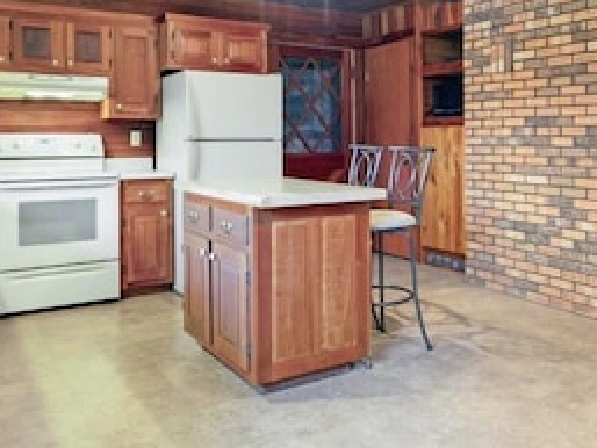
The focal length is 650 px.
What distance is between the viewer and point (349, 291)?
10.2 feet

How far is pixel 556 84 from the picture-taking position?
397 centimetres

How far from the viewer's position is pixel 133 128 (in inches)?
213

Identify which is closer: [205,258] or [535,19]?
[205,258]

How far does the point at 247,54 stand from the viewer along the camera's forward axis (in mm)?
5152

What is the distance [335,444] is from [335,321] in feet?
2.21

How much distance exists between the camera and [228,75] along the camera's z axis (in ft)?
15.9

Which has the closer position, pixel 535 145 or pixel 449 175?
pixel 535 145

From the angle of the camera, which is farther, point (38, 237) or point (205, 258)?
point (38, 237)

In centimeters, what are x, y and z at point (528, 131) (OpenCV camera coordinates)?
(159, -64, 423)

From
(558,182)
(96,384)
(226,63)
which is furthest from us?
(226,63)

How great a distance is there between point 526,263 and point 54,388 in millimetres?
2902

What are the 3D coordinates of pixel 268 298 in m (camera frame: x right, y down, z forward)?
(-0.11, 0.31, 2.91)

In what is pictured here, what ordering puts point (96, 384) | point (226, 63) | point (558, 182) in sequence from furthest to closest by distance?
point (226, 63), point (558, 182), point (96, 384)

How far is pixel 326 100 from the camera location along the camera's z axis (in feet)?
21.4

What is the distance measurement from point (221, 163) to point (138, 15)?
1.35 meters

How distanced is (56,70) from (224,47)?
1177 mm

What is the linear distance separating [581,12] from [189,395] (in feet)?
10.2

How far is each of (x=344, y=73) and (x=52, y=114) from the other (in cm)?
276

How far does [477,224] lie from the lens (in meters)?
4.77

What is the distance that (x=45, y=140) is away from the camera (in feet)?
16.4

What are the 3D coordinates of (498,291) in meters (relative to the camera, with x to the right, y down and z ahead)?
(1.46, 0.47, 4.58)

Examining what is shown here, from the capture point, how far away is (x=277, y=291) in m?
2.92
